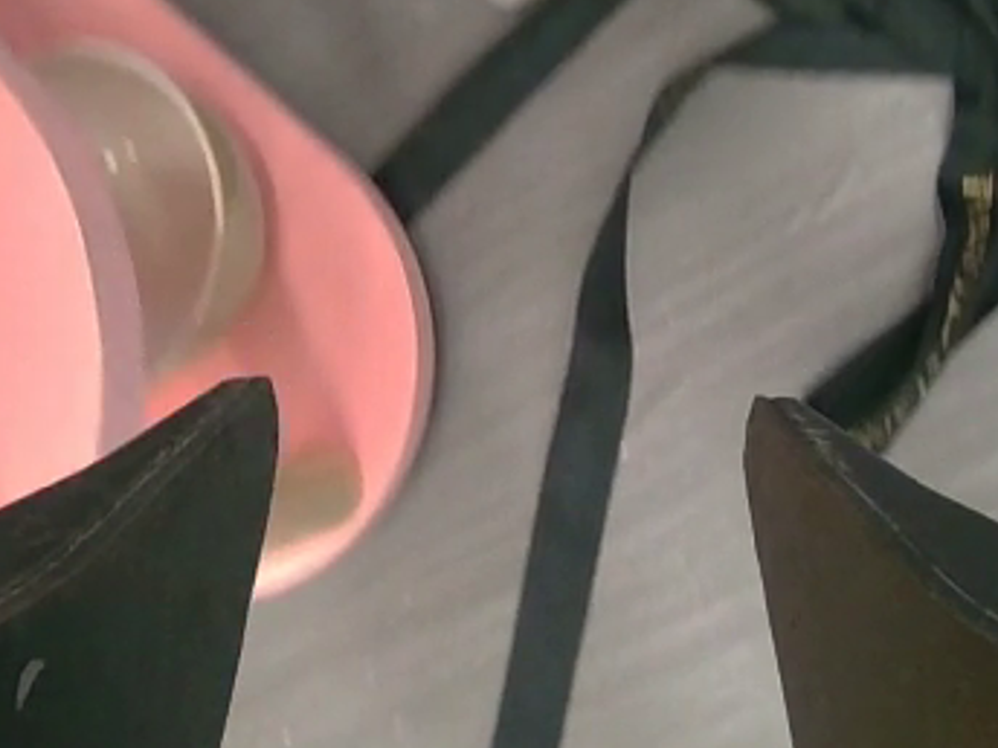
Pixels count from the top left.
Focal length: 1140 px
**Align with the black ribbon seen at x=860, y=4: left or right?
A: right B: left**
A

**Along the gripper's forward direction, how far do the fingertips have left to the black ribbon seen at x=860, y=4?
A: 442 millimetres B: 219 millimetres**
B

